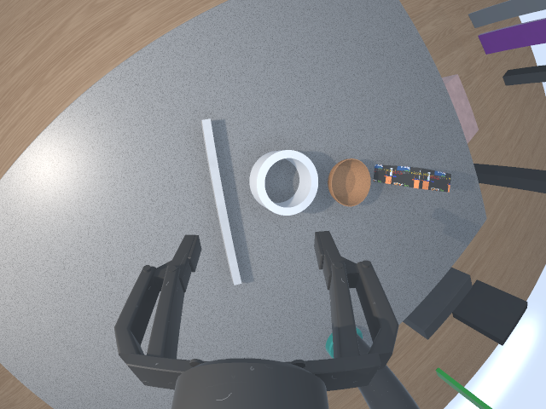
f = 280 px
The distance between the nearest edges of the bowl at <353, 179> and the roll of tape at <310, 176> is 3.0 centimeters.
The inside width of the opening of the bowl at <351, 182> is 8.1 centimeters.
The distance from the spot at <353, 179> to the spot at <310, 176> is 11.7 centimeters.
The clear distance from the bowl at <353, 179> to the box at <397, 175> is 3.4 centimeters.
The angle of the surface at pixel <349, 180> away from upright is 90 deg.
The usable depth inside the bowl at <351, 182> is 3.1 centimeters.
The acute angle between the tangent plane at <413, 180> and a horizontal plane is 90 deg.
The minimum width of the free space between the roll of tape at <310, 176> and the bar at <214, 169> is 4.7 centimeters.
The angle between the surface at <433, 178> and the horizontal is 0 deg.
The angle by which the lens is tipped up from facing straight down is 20 deg.
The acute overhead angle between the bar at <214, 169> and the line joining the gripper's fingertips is 83 deg.
